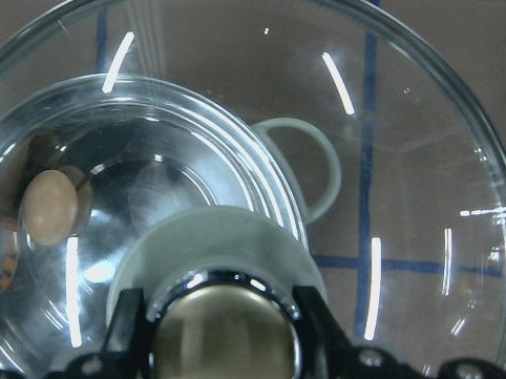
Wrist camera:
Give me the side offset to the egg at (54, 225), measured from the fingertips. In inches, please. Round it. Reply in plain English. To be in line with the egg at (54, 225), the fingertips should slide 3 inches to the left.
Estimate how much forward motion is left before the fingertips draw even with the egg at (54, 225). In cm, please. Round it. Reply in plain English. Ignoring sideways offset, the egg at (54, 225) is ahead of the fingertips along the gripper's axis by 9 centimetres.
